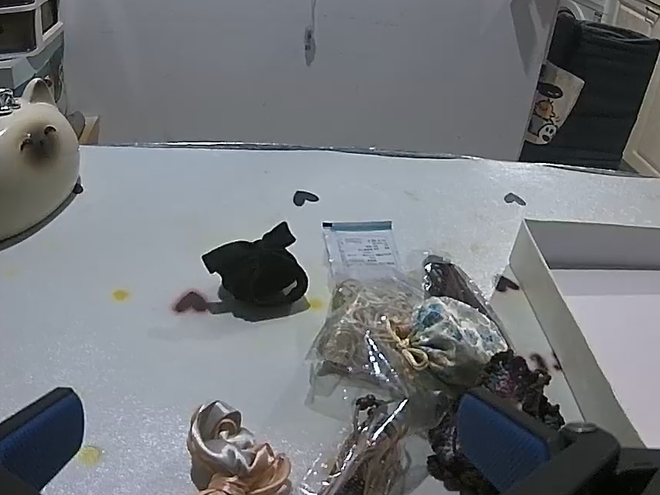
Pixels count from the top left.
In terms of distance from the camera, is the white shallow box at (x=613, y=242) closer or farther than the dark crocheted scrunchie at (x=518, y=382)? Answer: farther
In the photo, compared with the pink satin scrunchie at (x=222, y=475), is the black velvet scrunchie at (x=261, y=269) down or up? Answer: up
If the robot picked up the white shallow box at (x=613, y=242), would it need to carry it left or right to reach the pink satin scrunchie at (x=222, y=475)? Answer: left
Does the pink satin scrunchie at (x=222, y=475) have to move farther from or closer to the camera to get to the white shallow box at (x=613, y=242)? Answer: farther
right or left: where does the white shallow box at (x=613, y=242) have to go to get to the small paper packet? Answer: left
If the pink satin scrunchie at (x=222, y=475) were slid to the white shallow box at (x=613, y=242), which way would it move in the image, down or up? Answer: up
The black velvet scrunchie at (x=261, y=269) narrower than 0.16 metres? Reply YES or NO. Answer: YES
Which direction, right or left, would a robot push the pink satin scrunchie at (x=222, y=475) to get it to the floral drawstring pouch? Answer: right
